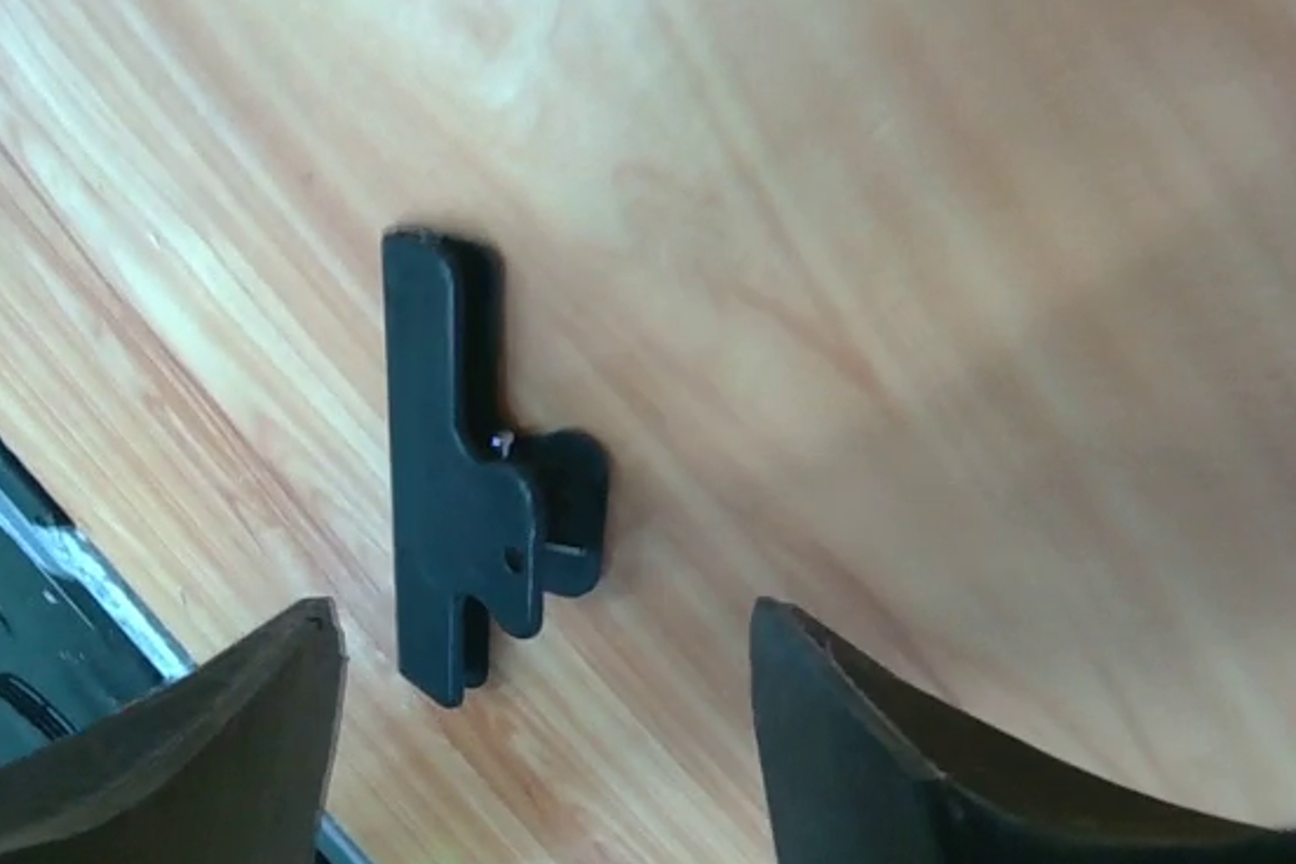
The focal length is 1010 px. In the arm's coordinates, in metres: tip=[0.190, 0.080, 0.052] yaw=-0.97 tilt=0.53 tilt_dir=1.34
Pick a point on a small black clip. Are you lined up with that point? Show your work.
Small black clip: at (501, 491)
Where the gripper would land: (600, 495)
Offset right in the image: about -0.015 m
Offset up in the image: about 0.003 m
Image right, in the arm's axes = (cos(yaw), sin(yaw)) = (cos(-0.97), sin(-0.97)) = (0.565, -0.825)
Image up, in the arm's axes = (-sin(yaw), cos(yaw)) = (0.825, 0.565)
Move = offset right * image right + offset up * image up = -0.015 * (0.565, -0.825) + 0.003 * (0.825, 0.565) = (-0.006, 0.014) m
New position = tip + move = (0.190, 0.080) + (-0.006, 0.014) = (0.184, 0.094) m
Length of the move = sqrt((-0.006)^2 + 0.014^2) = 0.015 m
Lined up (within 0.02 m)? 0.015 < 0.02, so yes
